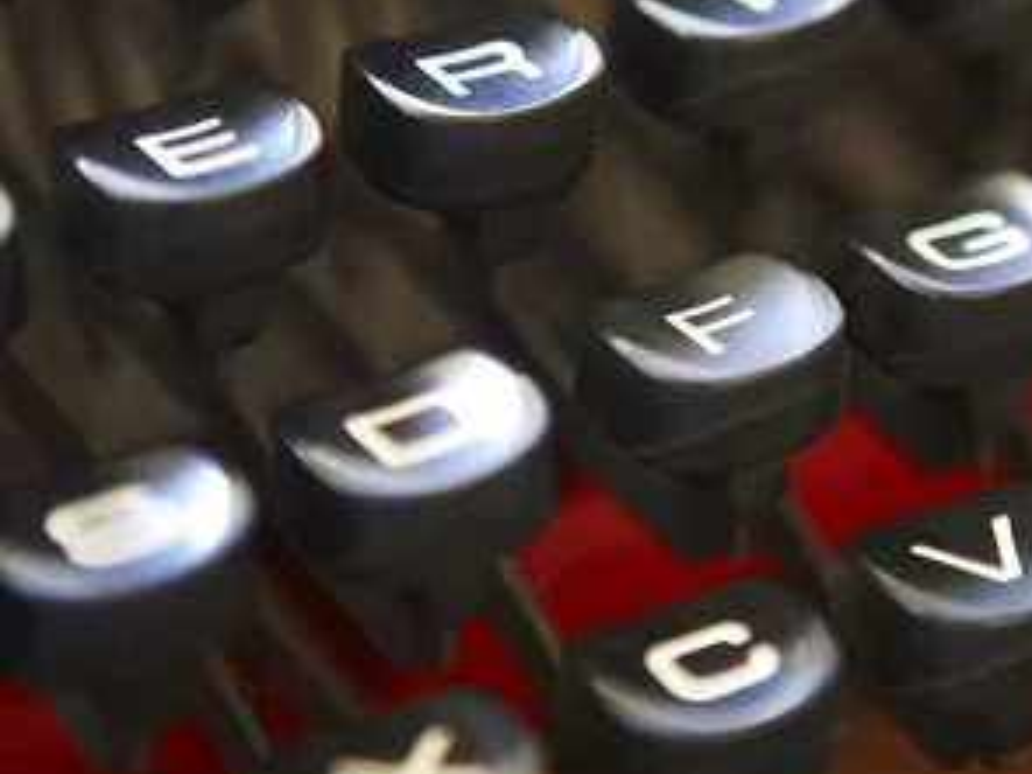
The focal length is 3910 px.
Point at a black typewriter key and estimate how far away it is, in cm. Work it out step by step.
Pixel: (414, 492)
Opposite edges: (334, 586), (516, 372)
Span in pixels = sqrt((516 - 334)^2 + (586 - 372)^2) = 281 px
True span: about 1.4 cm
Depth = focal length * true span / span in pixels = 3910 * 1.4 / 281 = 19.5 cm
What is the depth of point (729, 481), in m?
0.20
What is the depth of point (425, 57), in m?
0.21
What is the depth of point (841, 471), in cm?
24.7
